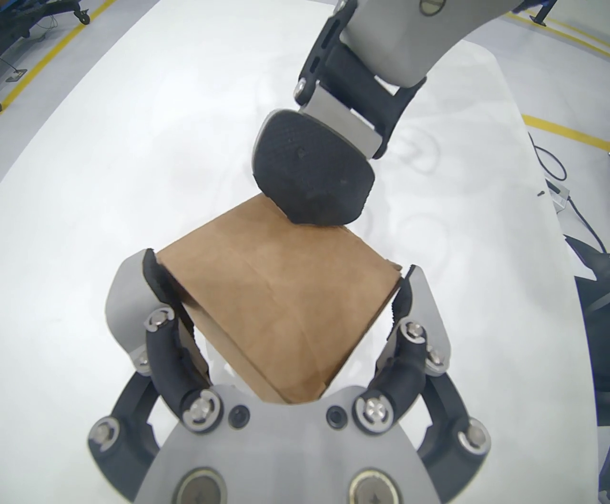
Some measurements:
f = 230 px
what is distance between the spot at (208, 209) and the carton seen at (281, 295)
15.3 centimeters
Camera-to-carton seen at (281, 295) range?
8.5 centimeters
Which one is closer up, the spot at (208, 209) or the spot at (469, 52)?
the spot at (208, 209)
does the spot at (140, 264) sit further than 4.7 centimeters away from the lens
yes
